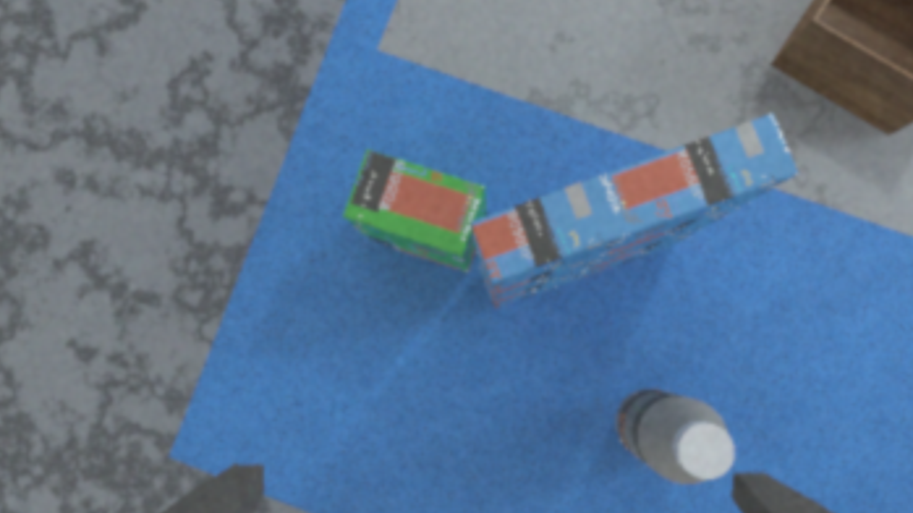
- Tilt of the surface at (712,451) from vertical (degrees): 90
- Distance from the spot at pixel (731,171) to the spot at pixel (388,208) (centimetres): 21.4
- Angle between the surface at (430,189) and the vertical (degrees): 90
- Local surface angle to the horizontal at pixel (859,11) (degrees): 0
